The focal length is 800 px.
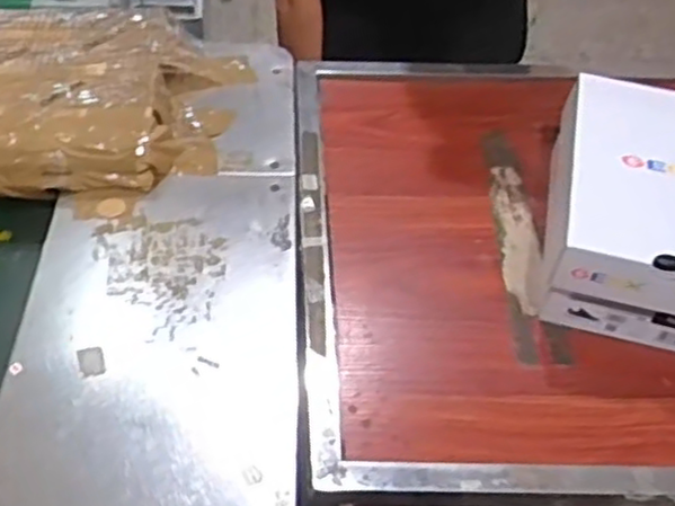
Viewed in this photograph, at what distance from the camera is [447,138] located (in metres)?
0.977

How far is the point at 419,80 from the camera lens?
1028 mm

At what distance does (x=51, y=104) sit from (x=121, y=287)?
0.276 m

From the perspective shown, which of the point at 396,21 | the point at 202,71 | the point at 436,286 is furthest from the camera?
the point at 396,21

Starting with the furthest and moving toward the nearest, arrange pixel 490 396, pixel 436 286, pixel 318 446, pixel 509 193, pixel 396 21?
pixel 396 21 → pixel 509 193 → pixel 436 286 → pixel 490 396 → pixel 318 446

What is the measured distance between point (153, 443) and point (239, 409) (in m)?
0.082

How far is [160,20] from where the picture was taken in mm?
1083

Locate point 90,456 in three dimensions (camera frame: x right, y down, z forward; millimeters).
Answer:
(-210, 174, 658)

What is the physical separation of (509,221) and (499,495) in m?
0.320

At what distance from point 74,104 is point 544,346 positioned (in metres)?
0.593

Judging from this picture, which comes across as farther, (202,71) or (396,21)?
(396,21)

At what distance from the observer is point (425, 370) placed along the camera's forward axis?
2.425ft

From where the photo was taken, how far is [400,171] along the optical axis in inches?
36.66

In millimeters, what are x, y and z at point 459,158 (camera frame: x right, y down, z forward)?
(139, -109, 949)

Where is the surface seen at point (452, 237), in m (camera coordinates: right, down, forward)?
(0.119, -0.016, 0.857)

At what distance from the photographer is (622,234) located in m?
0.822

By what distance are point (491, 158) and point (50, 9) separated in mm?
640

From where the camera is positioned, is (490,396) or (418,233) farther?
(418,233)

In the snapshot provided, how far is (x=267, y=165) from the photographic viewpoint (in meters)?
0.966

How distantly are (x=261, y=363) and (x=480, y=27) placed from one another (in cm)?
82.4

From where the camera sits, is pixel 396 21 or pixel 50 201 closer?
pixel 50 201

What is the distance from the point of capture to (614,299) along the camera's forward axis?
738mm

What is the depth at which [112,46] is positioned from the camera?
1.020m
